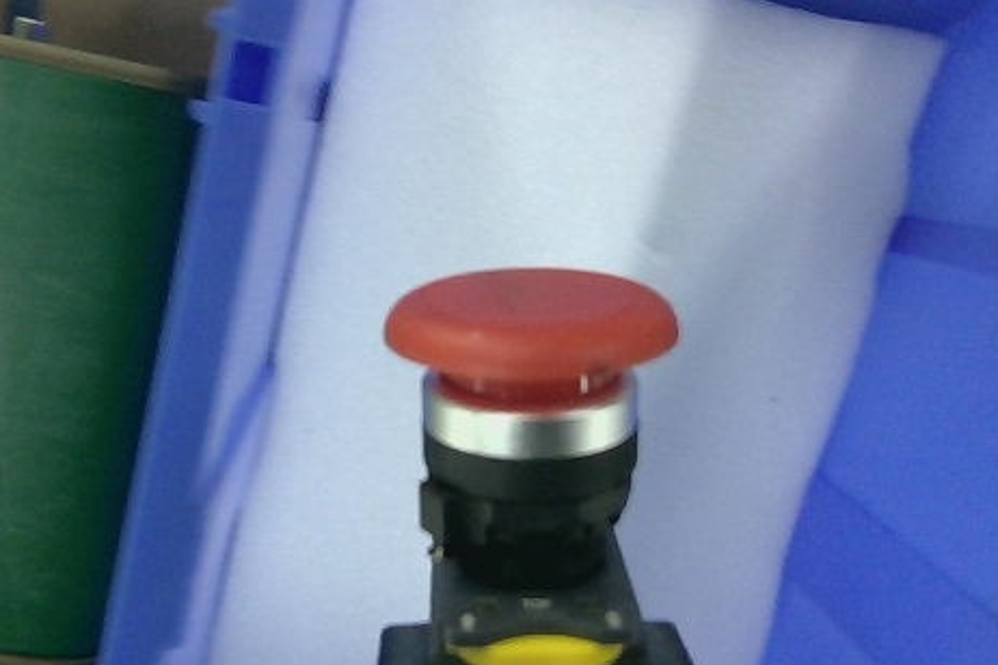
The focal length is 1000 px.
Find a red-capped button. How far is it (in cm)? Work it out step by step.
Position in the image: (515, 335)
Opposite edges: (387, 336), (677, 336)
Size in pixels = 677 - 387 = 290 px
True size ≈ 4.0 cm
Depth = focal length * true size / size in pixels = 1000 * 4.0 / 290 = 13.8 cm
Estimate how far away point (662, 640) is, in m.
0.137
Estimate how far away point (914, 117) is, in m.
0.315
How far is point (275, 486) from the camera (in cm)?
32.2
